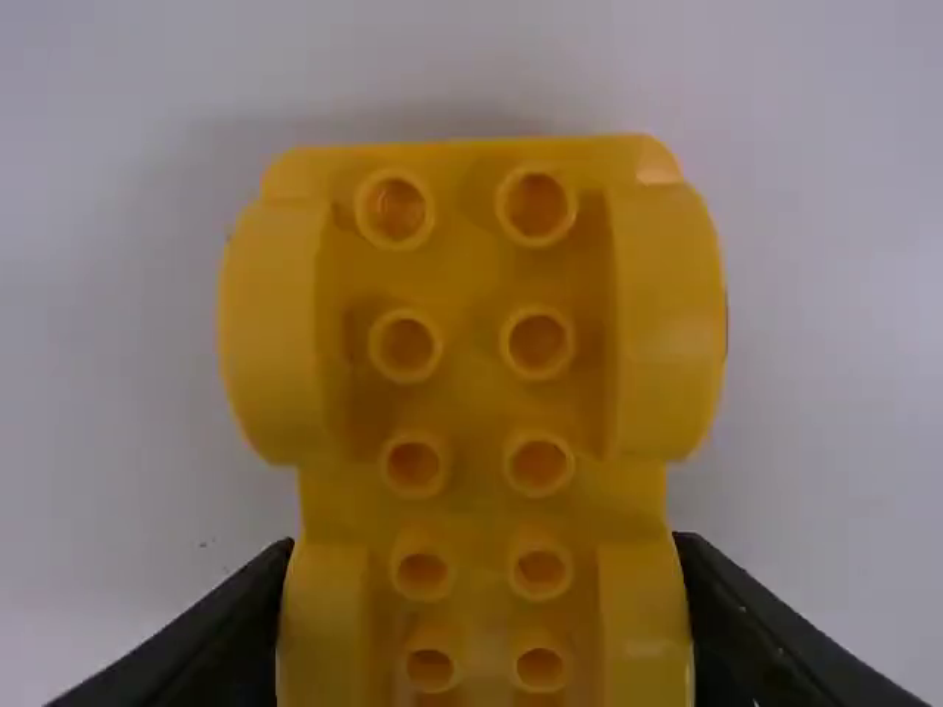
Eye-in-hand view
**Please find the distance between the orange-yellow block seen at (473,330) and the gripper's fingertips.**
I estimate 45 millimetres.

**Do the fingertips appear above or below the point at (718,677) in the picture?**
In the picture, the fingertips are above the point at (718,677).

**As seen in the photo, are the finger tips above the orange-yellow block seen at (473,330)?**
No.

